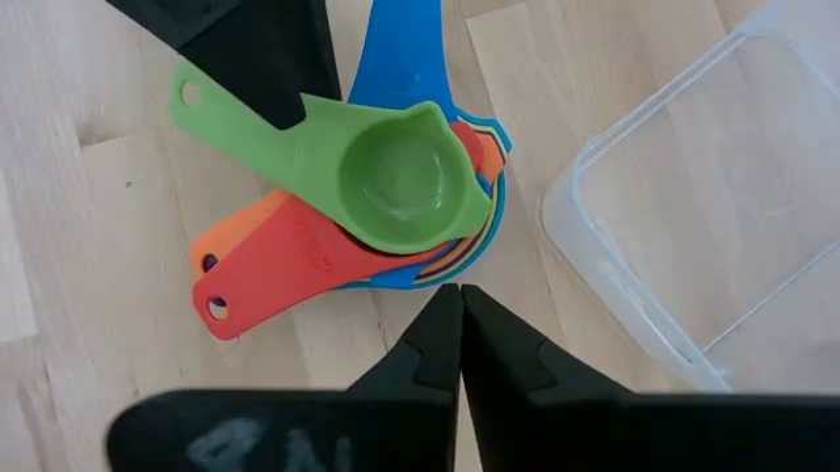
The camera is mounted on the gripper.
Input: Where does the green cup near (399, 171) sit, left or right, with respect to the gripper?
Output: left
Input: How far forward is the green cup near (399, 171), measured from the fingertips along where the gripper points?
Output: 2 in
